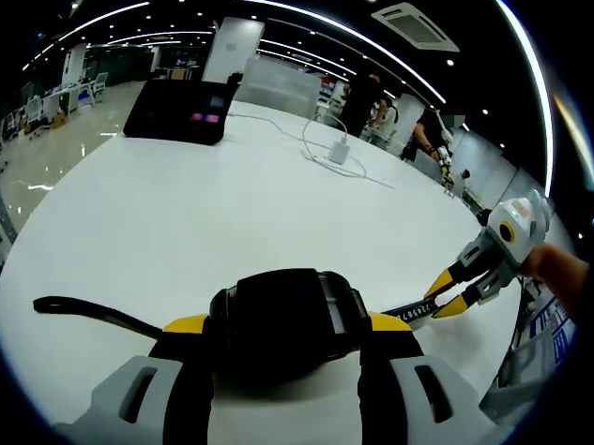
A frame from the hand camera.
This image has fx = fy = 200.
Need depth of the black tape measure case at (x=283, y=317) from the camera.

71 millimetres

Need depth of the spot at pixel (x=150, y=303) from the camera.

118 millimetres

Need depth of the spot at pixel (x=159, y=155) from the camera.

275 millimetres

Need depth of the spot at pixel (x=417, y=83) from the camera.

3692 millimetres

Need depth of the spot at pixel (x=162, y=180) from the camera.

232 millimetres

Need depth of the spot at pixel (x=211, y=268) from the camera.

169 millimetres

